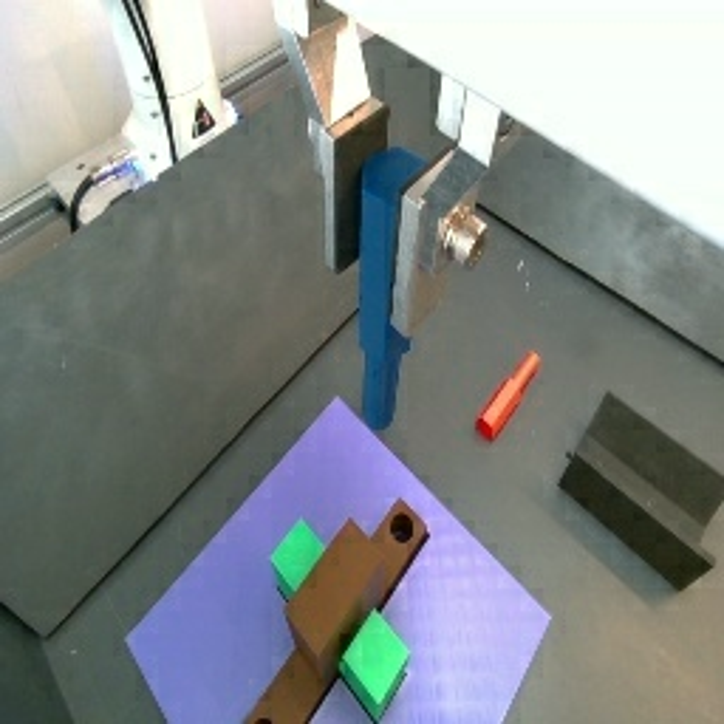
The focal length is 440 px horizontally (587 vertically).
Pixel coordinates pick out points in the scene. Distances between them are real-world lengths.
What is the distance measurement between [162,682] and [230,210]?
1.087 feet

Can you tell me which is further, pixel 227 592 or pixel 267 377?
pixel 267 377

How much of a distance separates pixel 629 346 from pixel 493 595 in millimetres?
328

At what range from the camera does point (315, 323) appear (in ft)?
1.709

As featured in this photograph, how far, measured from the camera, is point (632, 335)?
53.8cm

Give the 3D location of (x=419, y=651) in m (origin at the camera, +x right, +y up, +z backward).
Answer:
(0.049, -0.158, -0.324)

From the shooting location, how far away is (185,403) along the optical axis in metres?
0.441

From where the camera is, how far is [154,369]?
16.73 inches

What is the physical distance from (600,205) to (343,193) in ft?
1.806

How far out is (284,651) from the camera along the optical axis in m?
0.326

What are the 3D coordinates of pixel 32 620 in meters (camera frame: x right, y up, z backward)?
(-0.273, -0.163, -0.373)

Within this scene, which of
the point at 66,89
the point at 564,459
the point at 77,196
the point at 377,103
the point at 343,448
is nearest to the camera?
the point at 377,103

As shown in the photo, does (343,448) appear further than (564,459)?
No

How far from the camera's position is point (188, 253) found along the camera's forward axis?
443mm

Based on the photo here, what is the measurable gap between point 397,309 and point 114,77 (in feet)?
3.008

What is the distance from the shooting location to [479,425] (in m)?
0.473

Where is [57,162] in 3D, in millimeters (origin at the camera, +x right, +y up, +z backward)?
(-547, 282, -812)

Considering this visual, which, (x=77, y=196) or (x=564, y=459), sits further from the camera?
(x=77, y=196)

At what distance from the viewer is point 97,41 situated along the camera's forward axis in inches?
31.08

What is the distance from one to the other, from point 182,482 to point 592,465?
15.37 inches

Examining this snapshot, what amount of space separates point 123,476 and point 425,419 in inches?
12.00

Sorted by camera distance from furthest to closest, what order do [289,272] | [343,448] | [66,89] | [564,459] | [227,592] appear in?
[66,89] > [289,272] > [564,459] > [343,448] > [227,592]

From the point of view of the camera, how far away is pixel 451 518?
374mm
